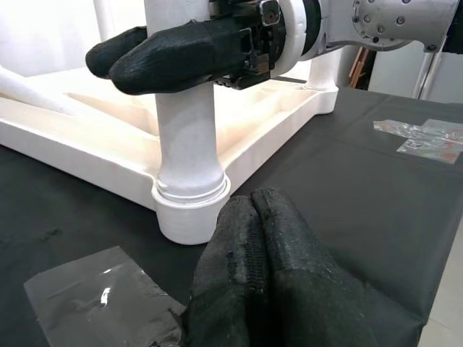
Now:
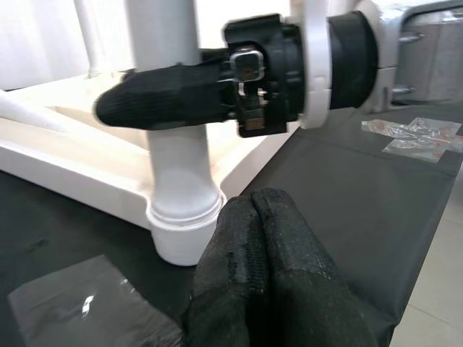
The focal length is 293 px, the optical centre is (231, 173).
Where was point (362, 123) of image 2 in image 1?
[374, 122]
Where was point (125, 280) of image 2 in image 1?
[143, 272]
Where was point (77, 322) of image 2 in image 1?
[95, 313]
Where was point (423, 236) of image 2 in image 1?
[444, 235]
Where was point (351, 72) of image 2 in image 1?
moved
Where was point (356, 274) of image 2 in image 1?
[379, 272]
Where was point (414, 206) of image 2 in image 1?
[432, 206]
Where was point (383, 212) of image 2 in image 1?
[401, 211]
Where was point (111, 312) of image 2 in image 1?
[130, 304]
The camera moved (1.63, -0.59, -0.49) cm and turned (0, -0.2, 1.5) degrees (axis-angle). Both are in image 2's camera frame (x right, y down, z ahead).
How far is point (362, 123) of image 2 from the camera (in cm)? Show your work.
Match in image 1: (374, 122)
Lens distortion: small
Corrected for the turn = (374, 122) rotated by (0, 0.2, -1.5) degrees = (374, 118)
Disparity in x = 374 − 362 = 12 px
Pixels from centre = 374 − 231 = 143 px
Depth = (focal length × move right − pixels from centre × move ahead) ÷ disparity = (293 × 1.63 − 143 × (-0.49)) ÷ 12 = (477.59 − (-70.07)) ÷ 12 = 547.66 ÷ 12 = 45.6 cm
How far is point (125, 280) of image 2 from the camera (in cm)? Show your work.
Match in image 1: (143, 272)
Lens distortion: small
Corrected for the turn = (143, 272) rotated by (0, 0.2, -1.5) degrees = (147, 274)
Disparity in x = 147 − 125 = 22 px
Pixels from centre = 147 − 231 = -84 px
Depth = (focal length × move right − pixels from centre × move ahead) ÷ disparity = (293 × 1.63 − (-84) × (-0.49)) ÷ 22 = (477.59 − 41.16) ÷ 22 = 436.43 ÷ 22 = 19.8 cm
